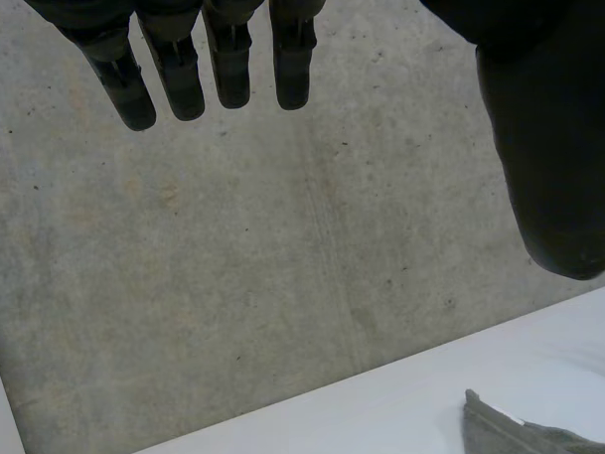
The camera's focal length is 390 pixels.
Which is nearer in depth, point 409,30 or point 159,452? -> point 159,452
Looking at this photo, what's the depth of point 269,195, in centimetres? Round it. -> 70
Tell me if point 596,323 is beyond 200 centimetres from the camera. Return a boolean. -> false
From where this photo was taken, how far away is point 322,342, in centimetres? Round it. -> 72
Guess how far point 457,372 is from the lens. I need it in centimetres. Round it. -> 66
Can you tell how far point 360,148 is from the camera, in centimetres? Round it. -> 73
Calculate the distance from point 596,323 to point 457,372. I need it in centimetres. Round it. -> 30
